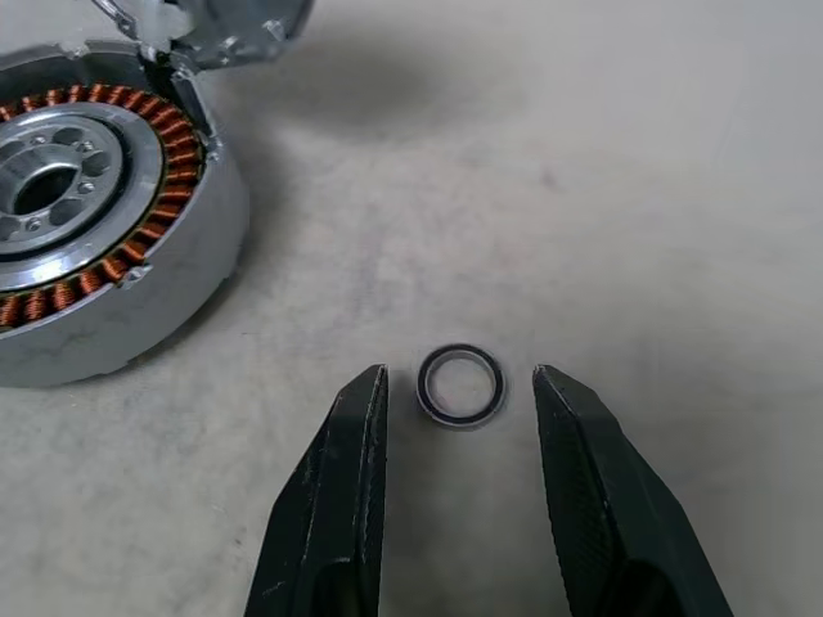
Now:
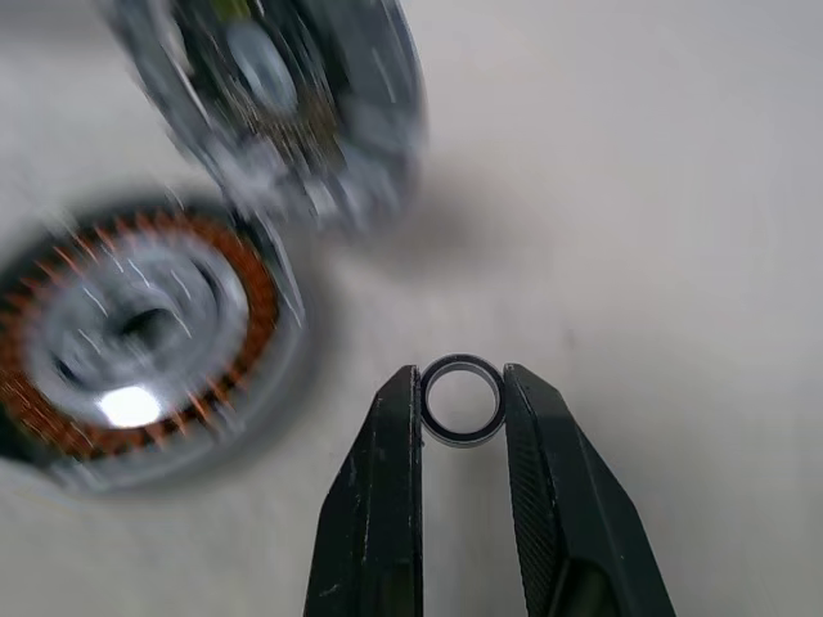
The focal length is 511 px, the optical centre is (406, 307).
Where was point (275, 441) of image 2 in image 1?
[215, 315]
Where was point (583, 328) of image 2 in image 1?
[564, 168]
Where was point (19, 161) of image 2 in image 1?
out of view
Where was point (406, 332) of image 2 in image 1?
[361, 189]
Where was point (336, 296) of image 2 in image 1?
[279, 160]
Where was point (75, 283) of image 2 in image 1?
out of view
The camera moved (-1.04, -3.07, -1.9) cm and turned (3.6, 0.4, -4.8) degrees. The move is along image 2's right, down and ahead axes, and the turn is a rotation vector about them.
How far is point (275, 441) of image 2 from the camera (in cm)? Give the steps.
Match in image 1: (215, 315)
Lens distortion: small
Without the rotation = (215, 315) rotated by (-3.6, -0.4, 4.8) degrees = (209, 331)
Shift in y = 331 − 441 = -110 px
Pixels from centre = 331 − 307 = 24 px
Depth = (focal length × move down − pixels from centre × move ahead) ÷ shift = (511 × (-3.07) − 24 × (-1.9)) ÷ (-110) = (-1568.77 − (-45.6)) ÷ (-110) = -1523.17 ÷ (-110) = 13.8 cm
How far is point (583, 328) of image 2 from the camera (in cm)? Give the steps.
Match in image 1: (564, 168)
Lens distortion: small
Without the rotation = (564, 168) rotated by (-3.6, -0.4, 4.8) degrees = (567, 215)
Shift in y = 215 − 328 = -113 px
Pixels from centre = 215 − 307 = -92 px
Depth = (focal length × move down − pixels from centre × move ahead) ÷ shift = (511 × (-3.07) − (-92) × (-1.9)) ÷ (-113) = (-1568.77 − 174.8) ÷ (-113) = -1743.57 ÷ (-113) = 15.4 cm
